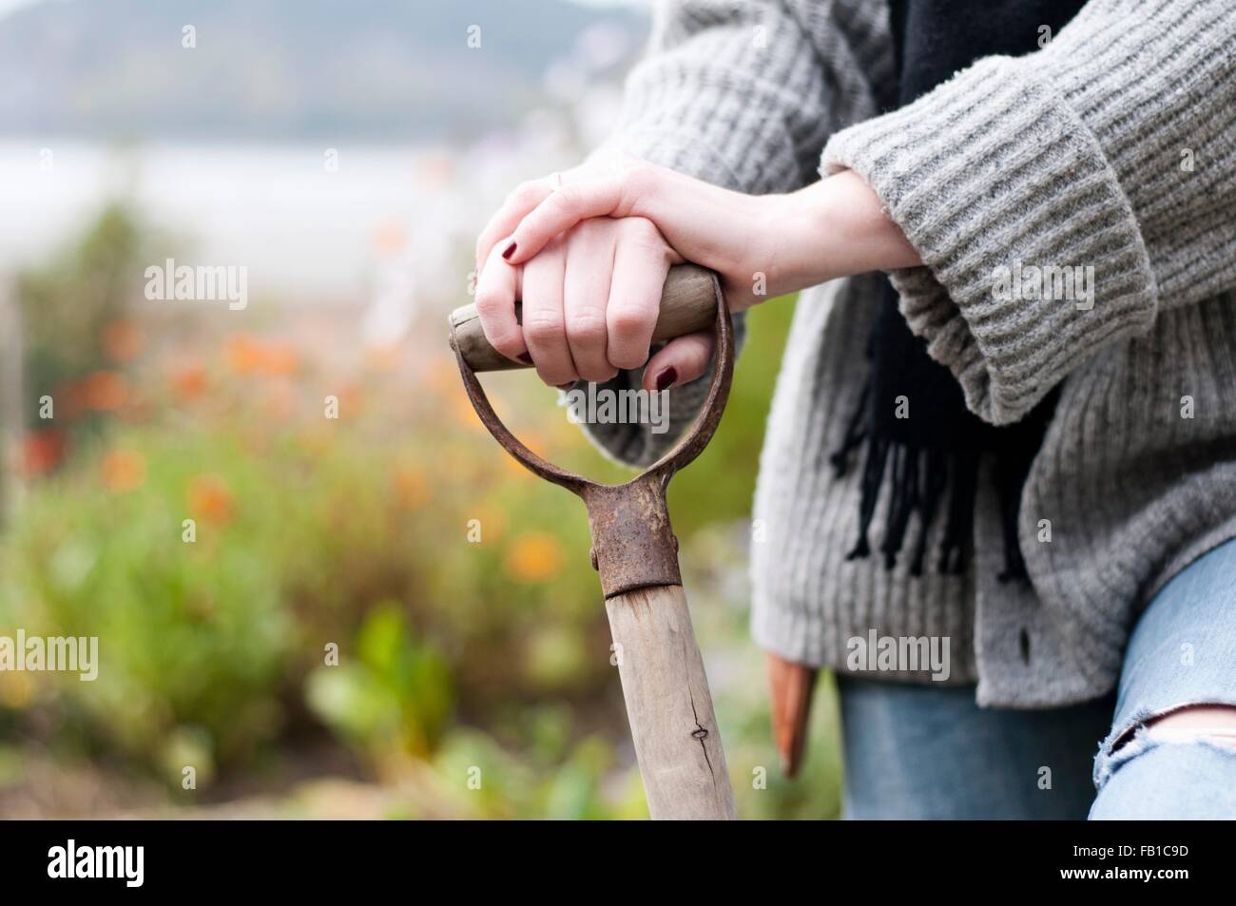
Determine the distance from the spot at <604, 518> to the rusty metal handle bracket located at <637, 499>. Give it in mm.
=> 16 millimeters.
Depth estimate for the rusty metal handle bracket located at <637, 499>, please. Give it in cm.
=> 72.2 centimeters.
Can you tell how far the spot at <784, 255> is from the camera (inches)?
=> 29.4 inches.
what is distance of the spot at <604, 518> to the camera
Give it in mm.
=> 722 millimeters.
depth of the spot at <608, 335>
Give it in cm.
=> 73.4 centimeters.
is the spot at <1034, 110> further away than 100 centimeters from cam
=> No.
